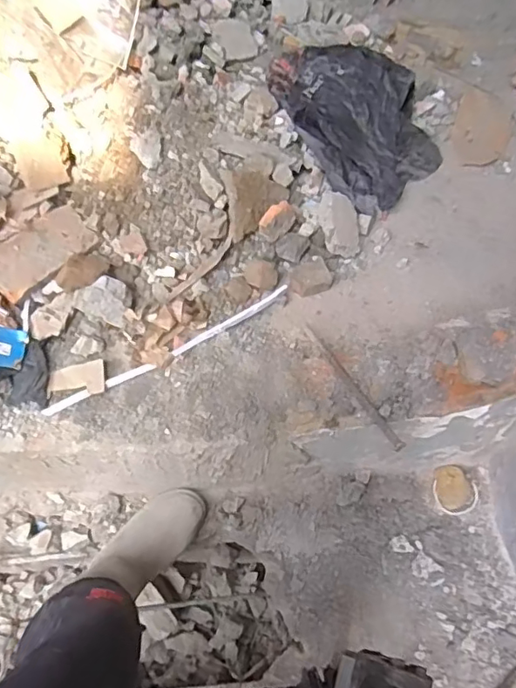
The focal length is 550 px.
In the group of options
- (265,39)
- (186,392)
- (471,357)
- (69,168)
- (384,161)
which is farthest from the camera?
(265,39)

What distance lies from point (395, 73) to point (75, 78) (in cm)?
71.4

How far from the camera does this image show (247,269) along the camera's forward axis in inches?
44.25

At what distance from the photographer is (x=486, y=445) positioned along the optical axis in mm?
1036

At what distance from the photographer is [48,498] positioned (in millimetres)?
1121

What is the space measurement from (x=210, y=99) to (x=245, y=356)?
0.596 metres

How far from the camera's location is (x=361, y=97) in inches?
49.11

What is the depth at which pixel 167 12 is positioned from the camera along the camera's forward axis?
4.096 ft

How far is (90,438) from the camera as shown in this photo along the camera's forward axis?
0.934 metres

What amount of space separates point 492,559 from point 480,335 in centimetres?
51.3

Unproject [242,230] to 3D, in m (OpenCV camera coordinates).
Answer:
(-0.030, -0.226, 1.109)

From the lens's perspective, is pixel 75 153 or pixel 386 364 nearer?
pixel 386 364

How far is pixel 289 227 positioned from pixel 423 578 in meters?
0.747

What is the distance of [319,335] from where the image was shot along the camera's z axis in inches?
42.56

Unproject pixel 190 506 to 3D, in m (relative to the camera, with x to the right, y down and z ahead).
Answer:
(-0.131, 0.315, 1.065)

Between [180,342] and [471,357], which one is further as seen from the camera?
[180,342]

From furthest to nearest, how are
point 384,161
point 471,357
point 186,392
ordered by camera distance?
point 384,161, point 186,392, point 471,357

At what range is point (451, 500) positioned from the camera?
44.50 inches

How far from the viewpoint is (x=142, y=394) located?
96.7cm

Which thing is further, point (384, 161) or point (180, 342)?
point (384, 161)

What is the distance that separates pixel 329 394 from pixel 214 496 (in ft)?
1.149

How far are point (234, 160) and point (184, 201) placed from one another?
0.144m

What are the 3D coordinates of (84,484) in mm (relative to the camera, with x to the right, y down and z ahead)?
(-343, 278, 1090)
